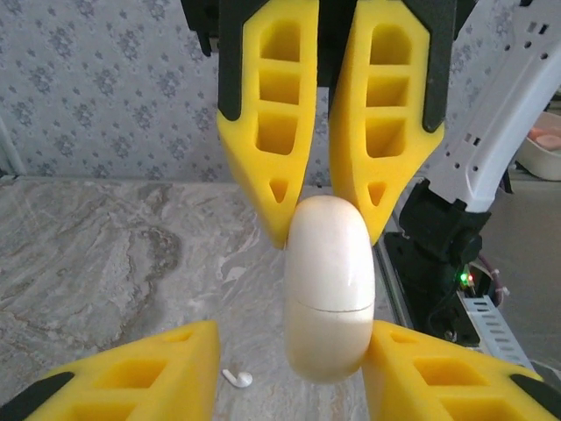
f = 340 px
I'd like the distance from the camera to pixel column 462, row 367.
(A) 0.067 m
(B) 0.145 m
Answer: A
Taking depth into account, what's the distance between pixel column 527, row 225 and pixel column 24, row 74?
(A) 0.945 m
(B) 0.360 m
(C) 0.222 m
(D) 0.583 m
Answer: A
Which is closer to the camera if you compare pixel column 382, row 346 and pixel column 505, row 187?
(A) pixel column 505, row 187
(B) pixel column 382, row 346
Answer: B
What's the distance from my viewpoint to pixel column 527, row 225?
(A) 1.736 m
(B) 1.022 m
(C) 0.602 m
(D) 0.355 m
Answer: C
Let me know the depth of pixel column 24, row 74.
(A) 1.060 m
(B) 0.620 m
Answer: B
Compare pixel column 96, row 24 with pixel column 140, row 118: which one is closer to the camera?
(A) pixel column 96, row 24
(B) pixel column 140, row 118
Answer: A
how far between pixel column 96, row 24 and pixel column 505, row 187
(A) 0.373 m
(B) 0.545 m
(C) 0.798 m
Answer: C
